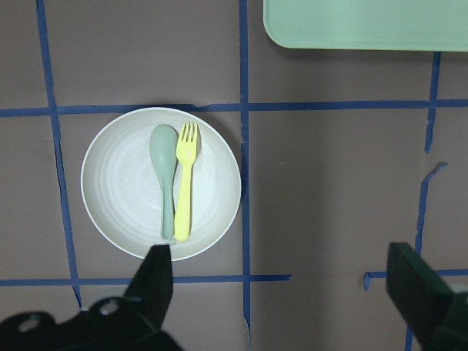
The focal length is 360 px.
Is the fork at pixel (187,138) offset to the left relative to the end effector? Yes.
If the gripper has to avoid the fork at pixel (187,138), which way should it move vertically in the image, up or down? Down.
which way from the gripper is the plate at pixel (118,179) in the image, left or right? Left.
If the gripper moves 0.13 metres straight forward, do its fingertips overshoot the position level with the plate at pixel (118,179)? No.
